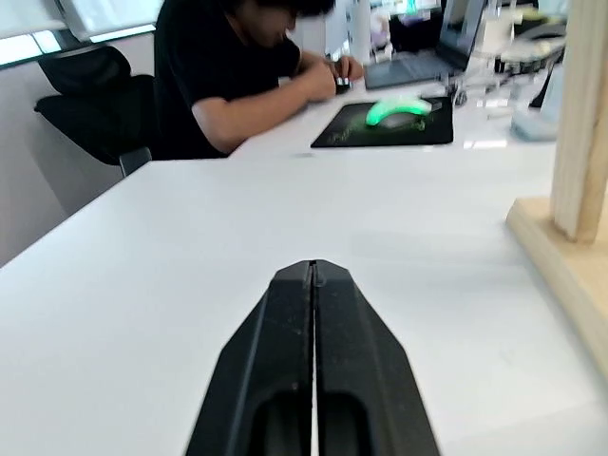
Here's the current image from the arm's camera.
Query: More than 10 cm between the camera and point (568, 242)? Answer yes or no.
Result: Yes
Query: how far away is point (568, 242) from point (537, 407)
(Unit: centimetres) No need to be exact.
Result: 13 cm
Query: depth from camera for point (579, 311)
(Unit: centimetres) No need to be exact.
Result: 20 cm
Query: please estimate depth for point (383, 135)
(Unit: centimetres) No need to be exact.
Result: 54 cm
